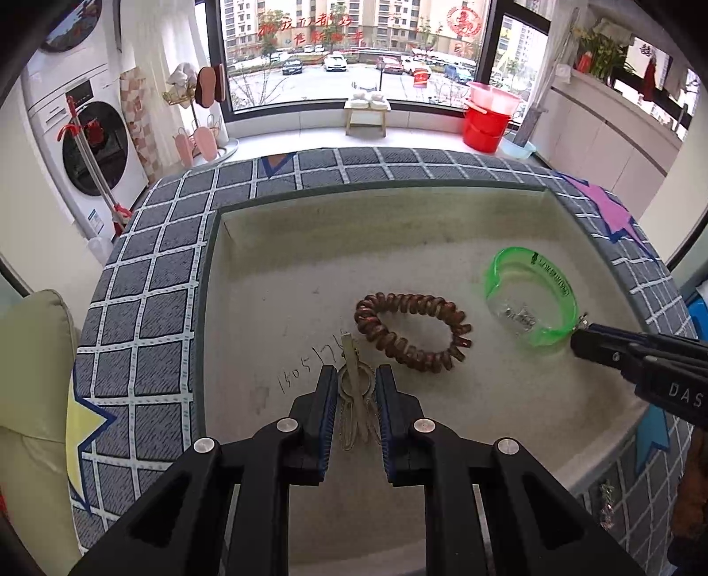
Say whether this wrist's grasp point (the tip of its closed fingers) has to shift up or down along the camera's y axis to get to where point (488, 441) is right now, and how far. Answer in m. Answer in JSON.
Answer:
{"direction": "down", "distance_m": 0.036}

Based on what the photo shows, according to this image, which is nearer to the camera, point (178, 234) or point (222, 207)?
point (222, 207)

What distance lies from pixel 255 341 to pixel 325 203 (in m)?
0.10

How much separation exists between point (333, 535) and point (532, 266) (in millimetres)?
213

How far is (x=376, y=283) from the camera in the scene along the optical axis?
166 millimetres

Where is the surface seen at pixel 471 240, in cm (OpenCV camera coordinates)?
(8.8, -4.8, 19.2)

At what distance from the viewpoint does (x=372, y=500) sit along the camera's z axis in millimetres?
100

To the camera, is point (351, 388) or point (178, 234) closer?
point (351, 388)

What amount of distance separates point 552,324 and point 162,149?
1.89m

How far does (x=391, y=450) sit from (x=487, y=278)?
135mm

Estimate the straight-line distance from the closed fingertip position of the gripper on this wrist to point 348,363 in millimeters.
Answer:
6

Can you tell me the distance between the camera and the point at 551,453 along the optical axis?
0.354 ft

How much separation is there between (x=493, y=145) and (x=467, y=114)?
26.3 cm

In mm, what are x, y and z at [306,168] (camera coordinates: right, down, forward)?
(-49, -131, 240)

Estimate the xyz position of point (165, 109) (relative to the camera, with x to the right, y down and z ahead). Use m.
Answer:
(-1.088, -1.101, 0.962)

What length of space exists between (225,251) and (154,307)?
0.219ft

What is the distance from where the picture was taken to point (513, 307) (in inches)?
5.80

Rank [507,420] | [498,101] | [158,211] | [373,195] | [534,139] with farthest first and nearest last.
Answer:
[534,139] → [498,101] → [158,211] → [373,195] → [507,420]

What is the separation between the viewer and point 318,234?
7.10 inches

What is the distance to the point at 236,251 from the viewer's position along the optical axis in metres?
0.17

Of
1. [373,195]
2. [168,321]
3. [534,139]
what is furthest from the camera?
[534,139]

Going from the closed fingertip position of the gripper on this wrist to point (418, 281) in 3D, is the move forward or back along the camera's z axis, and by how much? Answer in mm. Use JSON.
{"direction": "forward", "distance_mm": 38}

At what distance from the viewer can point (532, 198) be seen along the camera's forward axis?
0.663 feet

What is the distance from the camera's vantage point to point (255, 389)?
12.7 centimetres

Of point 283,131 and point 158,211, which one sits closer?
point 158,211

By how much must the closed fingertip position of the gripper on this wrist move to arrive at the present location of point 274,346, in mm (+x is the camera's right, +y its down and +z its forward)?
(-44, -11, 10)

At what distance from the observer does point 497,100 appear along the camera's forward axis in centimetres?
115.8
